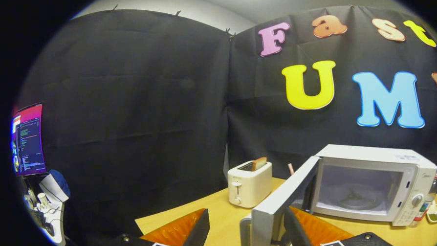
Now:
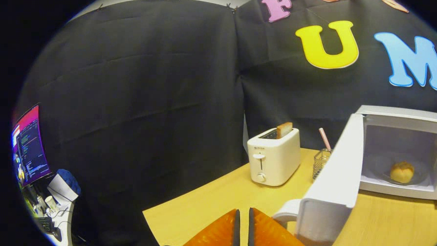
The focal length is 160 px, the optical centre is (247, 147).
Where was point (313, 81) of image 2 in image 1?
[290, 119]
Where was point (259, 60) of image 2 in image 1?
[246, 94]
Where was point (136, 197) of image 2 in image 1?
[122, 207]
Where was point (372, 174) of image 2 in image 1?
[329, 201]
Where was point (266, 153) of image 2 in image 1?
[242, 182]
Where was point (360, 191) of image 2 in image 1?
[316, 214]
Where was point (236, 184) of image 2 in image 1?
[215, 204]
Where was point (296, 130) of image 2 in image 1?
[269, 164]
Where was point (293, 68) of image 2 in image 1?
[274, 106]
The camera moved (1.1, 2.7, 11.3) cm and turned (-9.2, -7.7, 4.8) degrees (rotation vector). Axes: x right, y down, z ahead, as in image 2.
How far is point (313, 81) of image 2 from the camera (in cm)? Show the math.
Same point in image 1: (290, 119)
Lens distortion: too large to triangulate
Estimated depth ≈ 66.2 cm
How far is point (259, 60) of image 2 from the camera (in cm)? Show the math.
Same point in image 1: (246, 94)
Lens distortion: too large to triangulate
Estimated depth ≈ 81.6 cm
